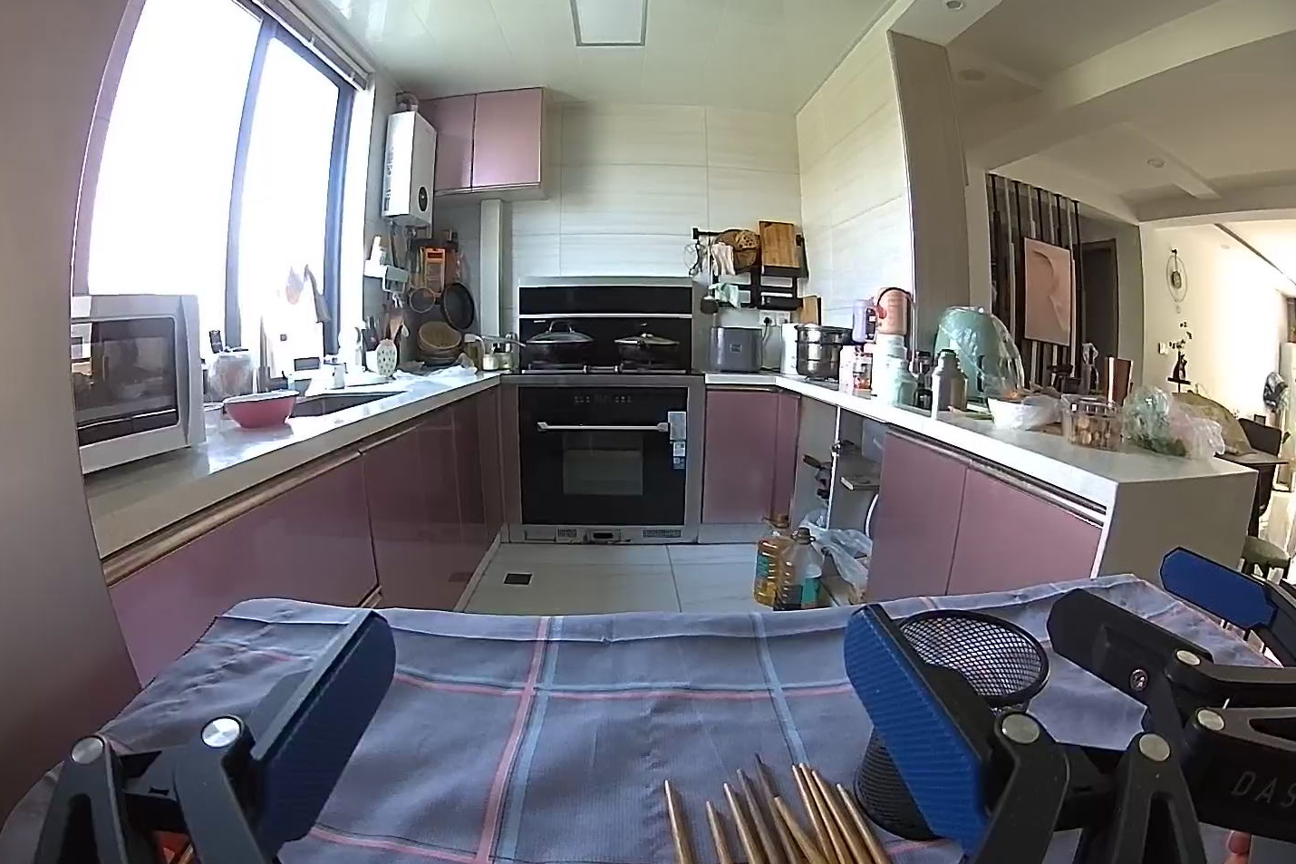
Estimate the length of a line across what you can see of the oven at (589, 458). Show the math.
Real span: about 86.1 cm
Endpoints: (511, 458), (701, 458)
Span in pixels = 701 - 511 = 190 px
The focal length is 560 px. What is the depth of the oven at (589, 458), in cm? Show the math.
Depth = focal length * real span / span in pixels = 560 * 86.1 / 190 = 253.8 cm
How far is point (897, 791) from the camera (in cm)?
21.6
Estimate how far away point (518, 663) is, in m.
0.38
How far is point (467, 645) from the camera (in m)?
0.40
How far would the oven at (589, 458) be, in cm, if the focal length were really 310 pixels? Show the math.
Depth = focal length * real span / span in pixels = 310 * 86.1 / 190 = 140.5 cm
